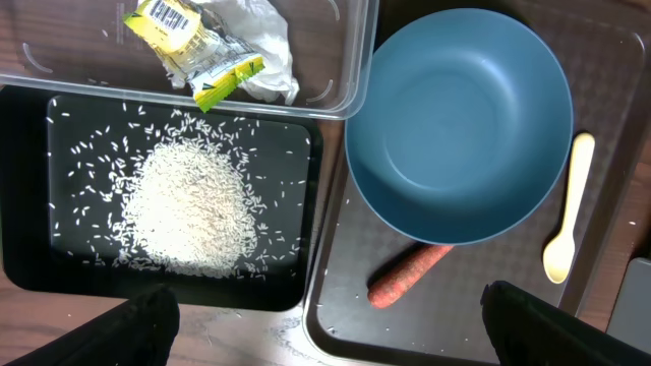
How far past the fingertips, in the pointing direction, is the black tray located at (x=42, y=268)?
A: 177 mm
B: 251 mm
-> A
Tell the distance of the fingers tips to the spoon located at (x=559, y=250).
A: 533 mm
B: 171 mm
C: 365 mm
D: 250 mm
-> C
How far do I shift left or right to line up with the black tray located at (x=42, y=268)?
A: 278 mm to the left
B: 278 mm to the right
-> A
